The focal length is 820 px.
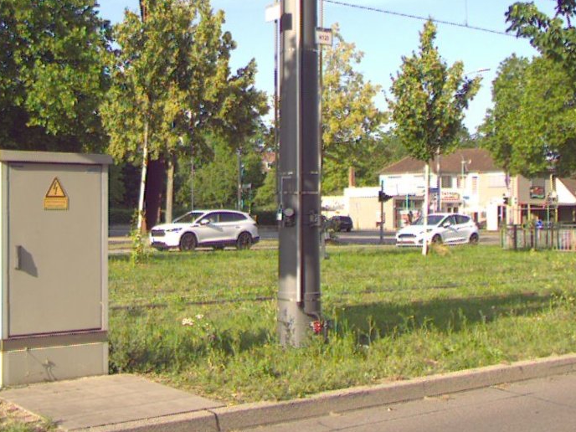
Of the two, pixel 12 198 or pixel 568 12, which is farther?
pixel 568 12

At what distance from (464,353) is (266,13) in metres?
3.34

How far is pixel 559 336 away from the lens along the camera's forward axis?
8775 mm

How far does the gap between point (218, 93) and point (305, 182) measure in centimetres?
2848

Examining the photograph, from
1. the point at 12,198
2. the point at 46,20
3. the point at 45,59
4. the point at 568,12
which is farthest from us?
the point at 46,20

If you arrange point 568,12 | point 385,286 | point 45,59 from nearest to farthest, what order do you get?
point 568,12
point 385,286
point 45,59

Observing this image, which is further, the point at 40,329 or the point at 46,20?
the point at 46,20

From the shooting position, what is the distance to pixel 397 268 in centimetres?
1824

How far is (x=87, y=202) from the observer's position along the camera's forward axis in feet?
20.2

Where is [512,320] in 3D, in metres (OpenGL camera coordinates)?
(2.44, -1.12, -10.05)

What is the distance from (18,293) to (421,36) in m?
20.8

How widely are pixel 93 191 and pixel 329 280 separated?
9.09 metres

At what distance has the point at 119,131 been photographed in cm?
3779

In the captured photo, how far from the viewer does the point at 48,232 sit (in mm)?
5905

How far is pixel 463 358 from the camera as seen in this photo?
24.3ft

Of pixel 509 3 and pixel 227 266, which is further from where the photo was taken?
pixel 227 266

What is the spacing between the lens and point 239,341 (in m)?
7.84

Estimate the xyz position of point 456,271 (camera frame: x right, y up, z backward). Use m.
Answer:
(3.23, -1.06, -17.57)

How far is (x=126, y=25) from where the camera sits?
737 inches

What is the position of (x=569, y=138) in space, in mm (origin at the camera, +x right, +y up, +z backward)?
(23442, 6428, -77161)

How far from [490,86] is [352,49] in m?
40.0

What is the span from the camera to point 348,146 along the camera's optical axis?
4648 centimetres

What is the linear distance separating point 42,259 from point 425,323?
511 cm
